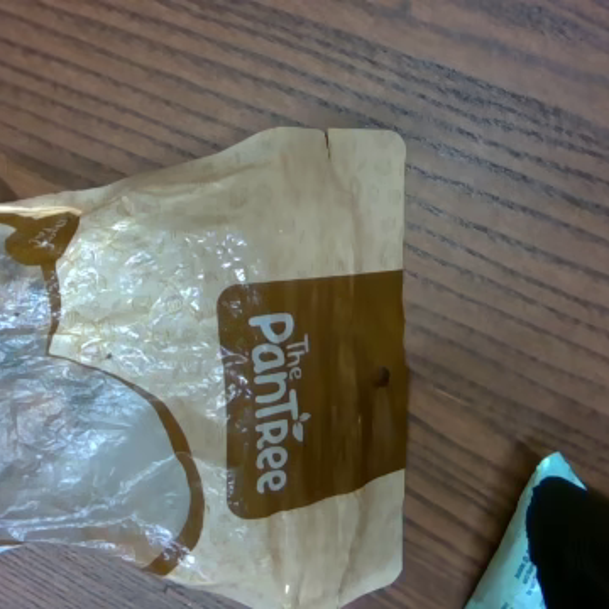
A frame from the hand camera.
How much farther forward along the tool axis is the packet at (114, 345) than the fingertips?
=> Roughly 2.6 inches.
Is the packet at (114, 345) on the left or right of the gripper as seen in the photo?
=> Left.
